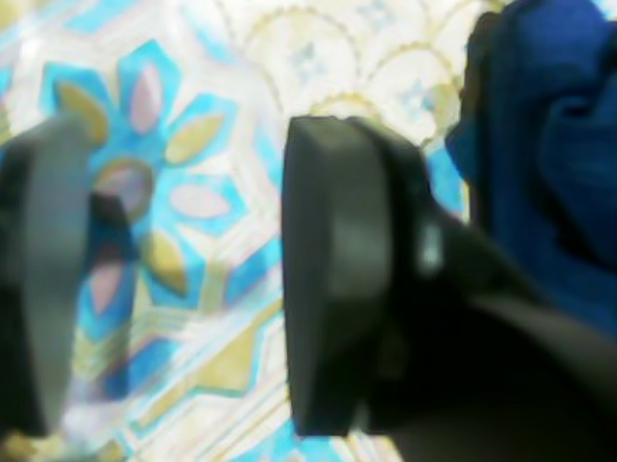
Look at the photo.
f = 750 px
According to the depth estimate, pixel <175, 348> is 19.2 cm from the camera.
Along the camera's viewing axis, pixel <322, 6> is 21.0 cm out.
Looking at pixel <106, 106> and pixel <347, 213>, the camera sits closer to pixel <347, 213>.
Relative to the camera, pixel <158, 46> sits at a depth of 18.8 cm.
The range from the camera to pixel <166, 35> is 18.9 cm.
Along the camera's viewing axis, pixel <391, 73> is 22.0 cm out.
